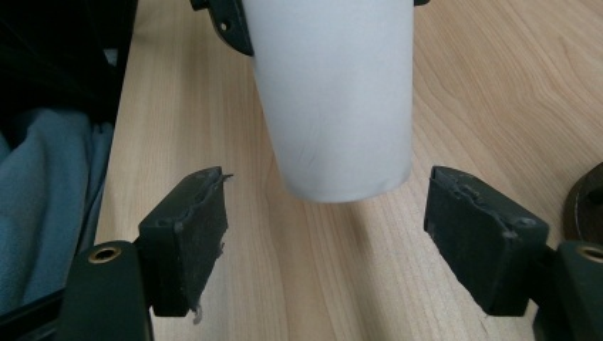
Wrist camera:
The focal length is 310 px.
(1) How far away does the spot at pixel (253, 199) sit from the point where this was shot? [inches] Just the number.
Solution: 7.7
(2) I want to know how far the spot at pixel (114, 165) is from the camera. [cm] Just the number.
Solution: 22.8
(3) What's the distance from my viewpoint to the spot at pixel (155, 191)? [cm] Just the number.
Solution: 21.0
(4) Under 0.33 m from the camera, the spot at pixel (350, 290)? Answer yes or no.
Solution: yes
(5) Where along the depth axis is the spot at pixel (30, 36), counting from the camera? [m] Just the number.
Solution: 0.286
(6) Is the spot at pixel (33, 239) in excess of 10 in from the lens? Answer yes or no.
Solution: no
